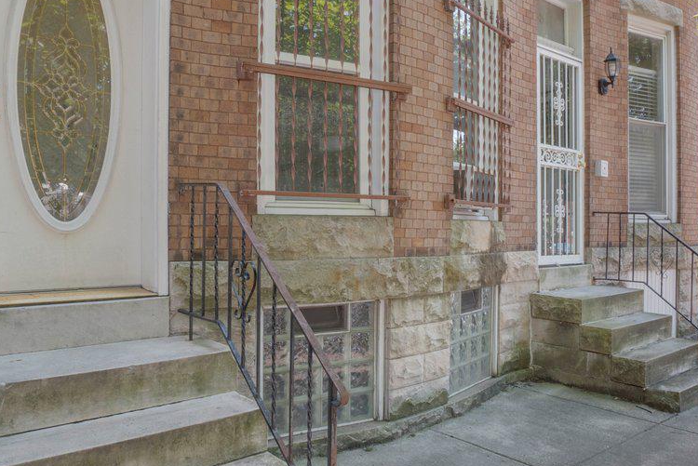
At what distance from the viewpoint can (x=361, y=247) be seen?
4.74m

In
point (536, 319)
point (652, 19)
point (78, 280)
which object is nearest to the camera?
point (78, 280)

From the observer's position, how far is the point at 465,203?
5479 millimetres

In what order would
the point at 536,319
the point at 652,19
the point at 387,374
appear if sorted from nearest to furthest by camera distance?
1. the point at 387,374
2. the point at 536,319
3. the point at 652,19

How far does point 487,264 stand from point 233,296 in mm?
2426

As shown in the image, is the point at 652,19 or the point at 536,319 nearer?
the point at 536,319

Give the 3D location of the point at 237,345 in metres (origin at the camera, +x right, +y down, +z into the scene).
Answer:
(-0.72, 0.75, 4.35)

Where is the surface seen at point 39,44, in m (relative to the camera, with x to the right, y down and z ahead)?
(-1.81, -1.11, 4.05)

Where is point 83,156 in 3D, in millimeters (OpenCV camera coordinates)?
(-1613, -465, 4173)

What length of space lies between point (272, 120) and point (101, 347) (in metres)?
1.81

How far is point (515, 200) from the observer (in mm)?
6206

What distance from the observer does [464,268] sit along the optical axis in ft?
17.6

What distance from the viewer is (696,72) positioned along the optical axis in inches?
333

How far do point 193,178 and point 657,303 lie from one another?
6.19m

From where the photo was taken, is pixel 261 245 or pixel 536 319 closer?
pixel 261 245

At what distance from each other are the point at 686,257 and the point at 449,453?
5420 millimetres

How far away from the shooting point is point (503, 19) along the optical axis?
5.99 metres

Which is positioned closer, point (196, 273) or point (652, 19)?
point (196, 273)

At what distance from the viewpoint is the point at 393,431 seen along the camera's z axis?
15.7 feet

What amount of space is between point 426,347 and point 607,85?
4.04m

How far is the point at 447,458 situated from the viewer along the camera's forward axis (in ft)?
14.4

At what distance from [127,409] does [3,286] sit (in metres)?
1.19

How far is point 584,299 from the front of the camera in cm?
598
